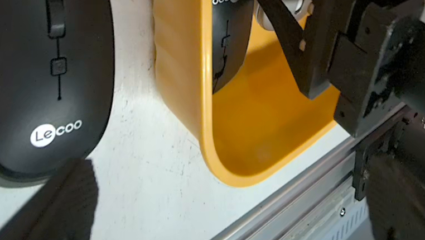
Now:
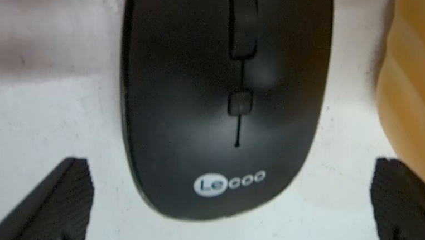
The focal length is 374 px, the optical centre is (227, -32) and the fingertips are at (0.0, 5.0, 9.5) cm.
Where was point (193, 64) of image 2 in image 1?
[25, 46]
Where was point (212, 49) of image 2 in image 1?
[37, 35]
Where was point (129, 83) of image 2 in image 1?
out of view
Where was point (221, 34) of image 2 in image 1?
[42, 23]
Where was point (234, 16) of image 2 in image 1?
[50, 12]
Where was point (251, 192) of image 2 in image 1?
[73, 141]
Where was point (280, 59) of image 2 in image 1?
[81, 38]
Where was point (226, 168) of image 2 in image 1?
[54, 118]
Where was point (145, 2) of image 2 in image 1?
out of view
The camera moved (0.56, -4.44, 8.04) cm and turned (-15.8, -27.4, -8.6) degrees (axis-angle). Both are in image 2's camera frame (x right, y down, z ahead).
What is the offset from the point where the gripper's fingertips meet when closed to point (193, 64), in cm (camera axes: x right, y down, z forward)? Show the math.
Same point in image 1: (25, 46)
Lens distortion: small
With the camera's turn undone = (25, 46) rotated by (15.8, 27.4, 8.6) degrees = (221, -77)
Shift in y = -77 − 64 = -141 px
Pixels from centre = -77 − (-32) = -45 px
Depth = (focal length × move down − pixels from centre × move ahead) ÷ shift = (374 × (-4.44) − (-45) × 8.04) ÷ (-141) = (-1660.56 − (-361.8)) ÷ (-141) = -1298.76 ÷ (-141) = 9.2 cm
Right of the camera ≈ -0.8 cm
Down from the camera ≈ 2.2 cm
From the fingertips = (right, down, depth) − fingertips = (-0.8, 2.2, 9.2) − (0.0, 5.0, 9.5) = (-0.8, -2.8, -0.3) cm
Between the fingers? no
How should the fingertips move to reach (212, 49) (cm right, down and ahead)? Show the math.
Same point in image 1: (37, 35)
Lens distortion: small
With the camera's turn undone = (37, 35) rotated by (15.8, 27.4, 8.6) degrees = (231, -85)
Shift in y = -85 − 49 = -134 px
Pixels from centre = -85 − (-32) = -53 px
Depth = (focal length × move down − pixels from centre × move ahead) ÷ shift = (374 × (-4.44) − (-53) × 8.04) ÷ (-134) = (-1660.56 − (-426.12)) ÷ (-134) = -1234.44 ÷ (-134) = 9.2 cm
Right of the camera ≈ -0.4 cm
Down from the camera ≈ 1.8 cm
From the fingertips = (right, down, depth) − fingertips = (-0.4, 1.8, 9.2) − (0.0, 5.0, 9.5) = (-0.4, -3.2, -0.3) cm
Between the fingers? no
